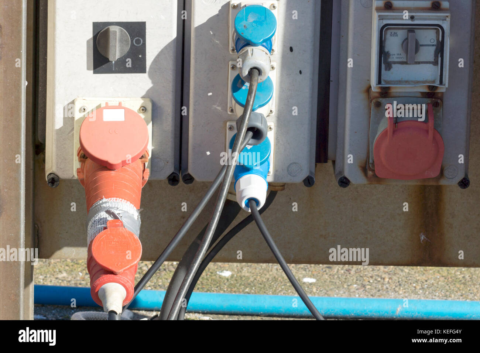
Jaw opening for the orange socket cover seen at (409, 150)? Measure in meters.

Around 0.099 meters.

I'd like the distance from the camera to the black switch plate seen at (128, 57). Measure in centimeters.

Around 107.8 centimeters.

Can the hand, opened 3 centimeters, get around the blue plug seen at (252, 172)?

No.

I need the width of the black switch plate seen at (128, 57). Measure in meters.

Around 0.089 meters.

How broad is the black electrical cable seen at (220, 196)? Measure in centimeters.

Around 1.0 centimeters.

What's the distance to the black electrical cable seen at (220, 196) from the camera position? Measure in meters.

Around 0.952 meters.

